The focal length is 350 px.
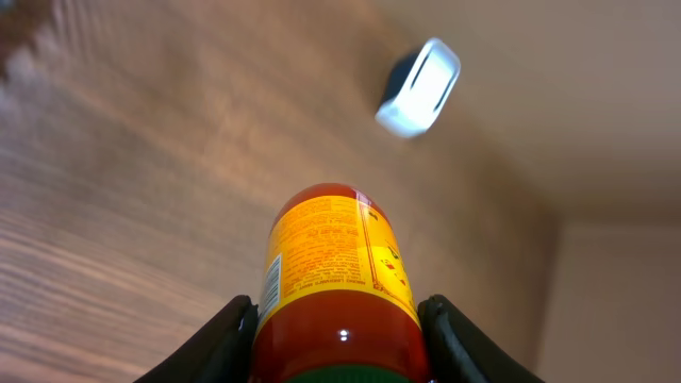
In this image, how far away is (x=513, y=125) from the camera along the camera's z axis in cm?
71.9

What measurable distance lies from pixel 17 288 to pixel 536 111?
31.14 inches

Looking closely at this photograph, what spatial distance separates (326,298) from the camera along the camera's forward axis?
0.077 meters

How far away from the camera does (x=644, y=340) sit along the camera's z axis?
2.501ft

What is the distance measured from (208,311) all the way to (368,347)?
0.394 metres

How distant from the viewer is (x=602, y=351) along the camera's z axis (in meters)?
0.809

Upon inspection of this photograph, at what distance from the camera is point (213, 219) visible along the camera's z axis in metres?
0.418

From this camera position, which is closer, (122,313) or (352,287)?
(352,287)

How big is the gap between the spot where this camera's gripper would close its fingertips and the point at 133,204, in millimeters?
354

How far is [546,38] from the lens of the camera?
0.515m

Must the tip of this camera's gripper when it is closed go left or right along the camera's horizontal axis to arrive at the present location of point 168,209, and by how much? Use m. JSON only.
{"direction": "left", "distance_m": 0.195}

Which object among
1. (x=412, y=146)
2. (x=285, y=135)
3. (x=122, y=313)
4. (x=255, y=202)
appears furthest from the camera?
(x=412, y=146)

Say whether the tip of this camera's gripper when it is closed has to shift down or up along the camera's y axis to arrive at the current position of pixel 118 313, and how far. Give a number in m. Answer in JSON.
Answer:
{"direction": "down", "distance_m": 0.093}

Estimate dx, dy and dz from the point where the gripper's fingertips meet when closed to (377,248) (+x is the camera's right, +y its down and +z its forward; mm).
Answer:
(11, -18, 1)

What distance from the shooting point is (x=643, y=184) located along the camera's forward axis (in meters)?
0.724

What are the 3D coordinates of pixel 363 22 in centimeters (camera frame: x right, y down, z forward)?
(3.6, -28.4, 57.6)

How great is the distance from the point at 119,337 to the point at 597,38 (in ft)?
2.331

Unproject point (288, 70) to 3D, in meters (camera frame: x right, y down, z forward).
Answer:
(-0.075, -0.173, 0.490)

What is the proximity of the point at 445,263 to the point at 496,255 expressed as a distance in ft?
0.595

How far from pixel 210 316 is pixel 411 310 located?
1.273ft

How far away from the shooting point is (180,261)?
394 mm

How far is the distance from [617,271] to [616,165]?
31.8cm

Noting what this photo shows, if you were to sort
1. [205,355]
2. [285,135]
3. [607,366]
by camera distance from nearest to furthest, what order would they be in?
[205,355]
[285,135]
[607,366]

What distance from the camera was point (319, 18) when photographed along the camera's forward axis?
52.6 centimetres

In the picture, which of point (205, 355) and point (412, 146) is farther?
point (412, 146)

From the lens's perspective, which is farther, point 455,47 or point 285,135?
point 455,47

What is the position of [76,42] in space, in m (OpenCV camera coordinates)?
(-0.270, -0.153, 0.347)
